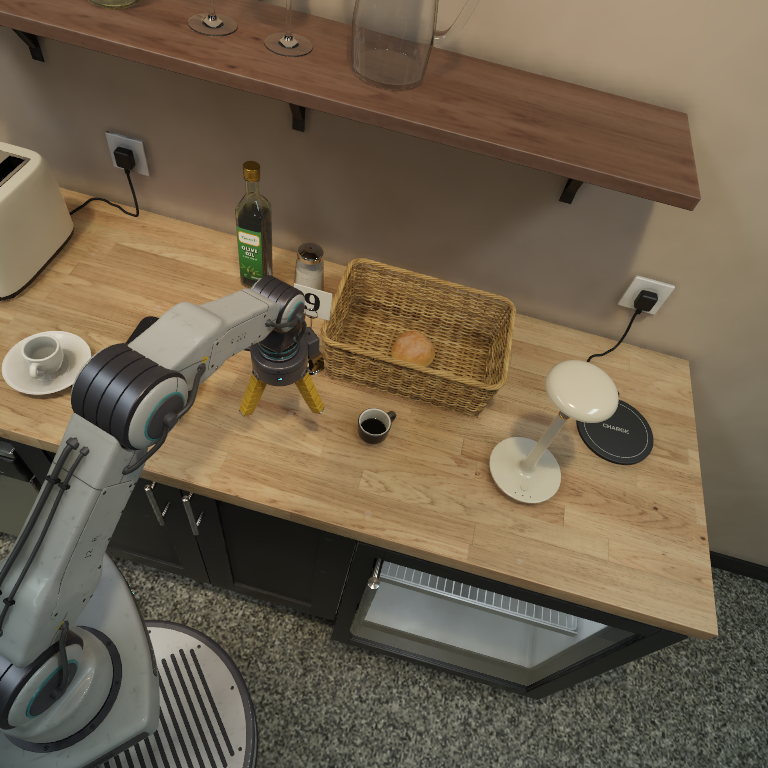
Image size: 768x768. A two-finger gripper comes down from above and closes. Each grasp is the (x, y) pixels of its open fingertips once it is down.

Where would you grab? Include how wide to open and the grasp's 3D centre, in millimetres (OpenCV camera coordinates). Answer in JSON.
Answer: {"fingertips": [[350, 430], [392, 441]], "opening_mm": 81, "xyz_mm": [-24, 98, 1098]}

